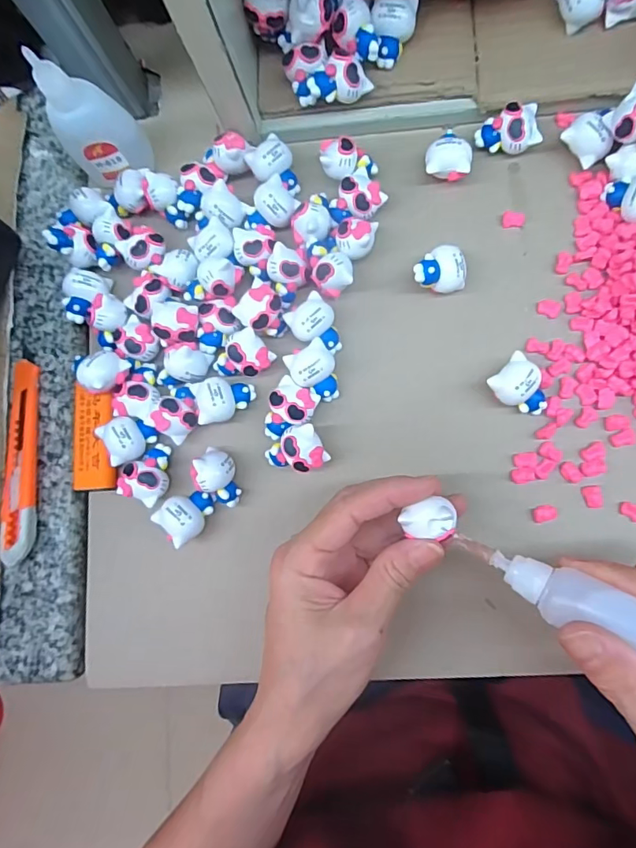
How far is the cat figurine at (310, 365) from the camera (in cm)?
28.7
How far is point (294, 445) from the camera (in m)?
0.27
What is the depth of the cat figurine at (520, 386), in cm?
27.2
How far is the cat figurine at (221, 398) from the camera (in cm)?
29.0
